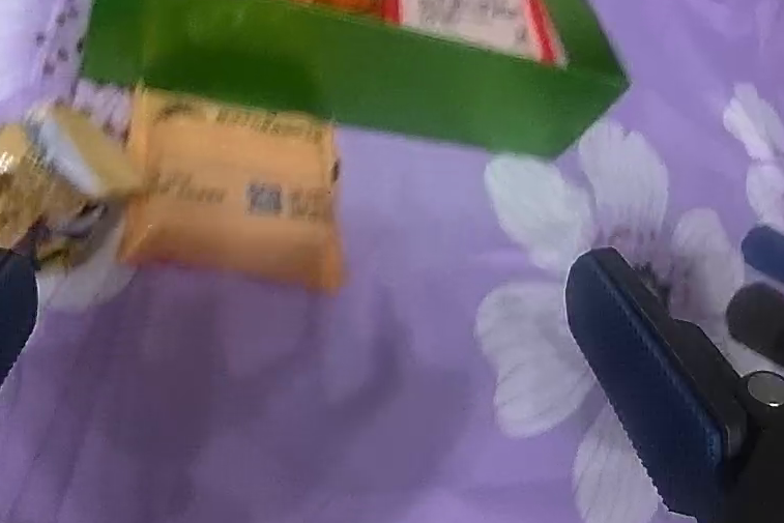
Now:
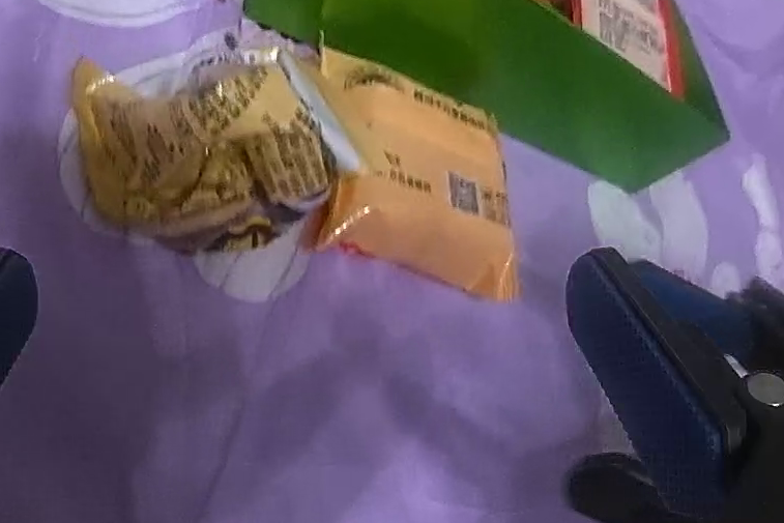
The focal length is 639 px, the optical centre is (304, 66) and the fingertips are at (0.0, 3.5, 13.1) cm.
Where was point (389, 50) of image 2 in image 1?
[212, 81]
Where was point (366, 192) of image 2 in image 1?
[152, 211]
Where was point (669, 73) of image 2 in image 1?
[534, 35]
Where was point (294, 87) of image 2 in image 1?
[39, 139]
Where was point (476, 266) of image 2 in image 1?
[289, 262]
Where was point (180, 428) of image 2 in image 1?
[28, 426]
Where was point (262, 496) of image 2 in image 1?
[118, 480]
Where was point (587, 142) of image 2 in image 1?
[479, 120]
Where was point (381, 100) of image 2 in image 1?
[177, 130]
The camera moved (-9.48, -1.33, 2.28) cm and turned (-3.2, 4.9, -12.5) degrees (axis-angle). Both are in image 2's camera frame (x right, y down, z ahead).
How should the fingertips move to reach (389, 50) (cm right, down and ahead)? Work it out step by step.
In image 1: (212, 81)
Lens distortion: small
Without the rotation = (212, 81) rotated by (3.2, -4.9, 12.5) degrees = (158, 19)
Disparity in x = 158 − 389 = -231 px
Pixels from centre = 158 − 304 = -146 px
Depth = (focal length × move right − pixels from centre × move ahead) ÷ disparity = (639 × (-9.48) − (-146) × 2.28) ÷ (-231) = (-6057.72 − (-332.88)) ÷ (-231) = -5724.84 ÷ (-231) = 24.8 cm
Right of the camera = (x − centre x) × depth ÷ focal length = (389 − 304) × 24.8 ÷ 639 = 3.3 cm
Down from the camera = (y − centre y) × depth ÷ focal length = (50 − 66) × 24.8 ÷ 639 = -0.6 cm
Offset = (right, down, depth) − fingertips = (3.3, -0.6, 24.8) − (0.0, 3.5, 13.1) = (3.3, -4.1, 11.7) cm
Between the fingers? no
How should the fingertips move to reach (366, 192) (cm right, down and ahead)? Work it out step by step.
In image 1: (152, 211)
Lens distortion: small
Without the rotation = (152, 211) rotated by (3.2, -4.9, 12.5) degrees = (70, 135)
Disparity in x = 70 − 366 = -296 px
Pixels from centre = 70 − 304 = -234 px
Depth = (focal length × move right − pixels from centre × move ahead) ÷ disparity = (639 × (-9.48) − (-234) × 2.28) ÷ (-296) = (-6057.72 − (-533.52)) ÷ (-296) = -5524.2 ÷ (-296) = 18.7 cm
Right of the camera = (x − centre x) × depth ÷ focal length = (366 − 304) × 18.7 ÷ 639 = 1.8 cm
Down from the camera = (y − centre y) × depth ÷ focal length = (192 − 66) × 18.7 ÷ 639 = 3.7 cm
Offset = (right, down, depth) − fingertips = (1.8, 3.7, 18.7) − (0.0, 3.5, 13.1) = (1.8, 0.2, 5.6) cm
Between the fingers? no
